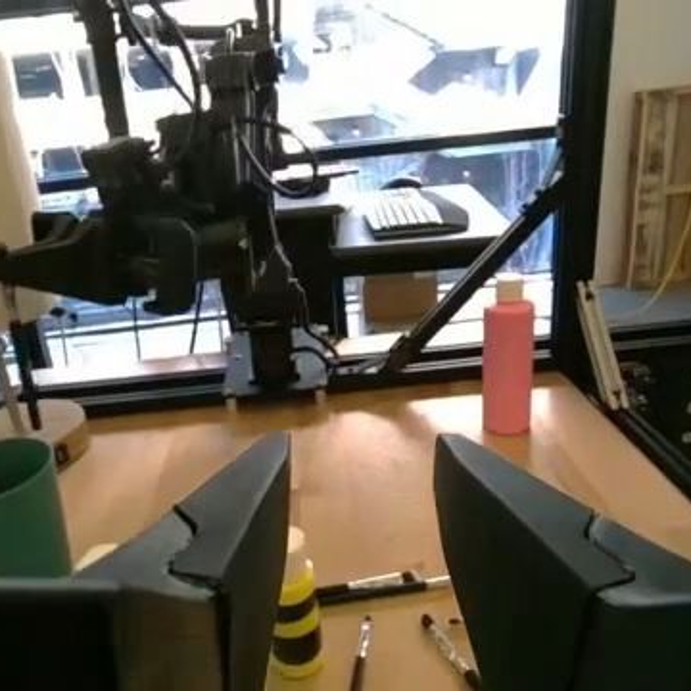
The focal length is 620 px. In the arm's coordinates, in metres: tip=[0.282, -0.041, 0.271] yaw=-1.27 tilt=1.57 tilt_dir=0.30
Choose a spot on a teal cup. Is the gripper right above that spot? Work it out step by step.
Teal cup: at (4, 528)
Going straight down, the gripper lands: below the image
Offset right in the image ≈ -0.223 m
Offset up in the image ≈ 0.250 m
Image right, in the arm's axes = (cos(yaw), sin(yaw)) = (cos(-1.27), sin(-1.27)) = (0.296, -0.955)
Image up, in the arm's axes = (-sin(yaw), cos(yaw)) = (0.955, 0.296)
Move = offset right * image right + offset up * image up = -0.223 * (0.296, -0.955) + 0.250 * (0.955, 0.296) = (0.173, 0.287) m
Target = tip + move = (0.282, -0.041) + (0.173, 0.287) = (0.455, 0.246) m
Length of the move = sqrt(0.173^2 + 0.287^2) = 0.335 m
Lined up (within 0.02 m)? 0.335 >= 0.02, so no
